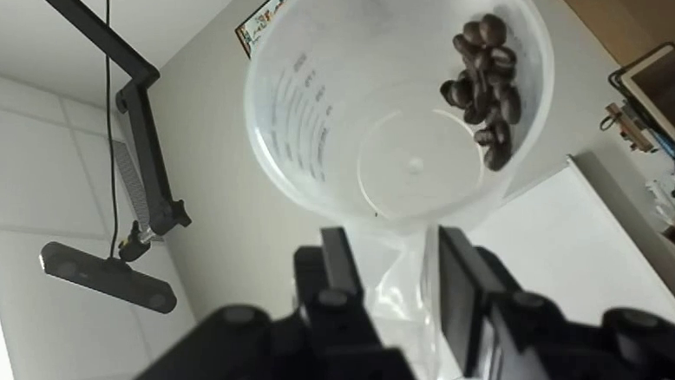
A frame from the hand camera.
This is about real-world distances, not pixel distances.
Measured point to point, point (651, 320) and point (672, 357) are 0.01m apart.
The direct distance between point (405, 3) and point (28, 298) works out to 2.71m.
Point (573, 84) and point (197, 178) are 2.13m apart.
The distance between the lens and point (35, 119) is 3.16m.
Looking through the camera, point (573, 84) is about 2.29m away.
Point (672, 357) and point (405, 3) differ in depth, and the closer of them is point (672, 357).
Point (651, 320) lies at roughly 0.13m from the camera.
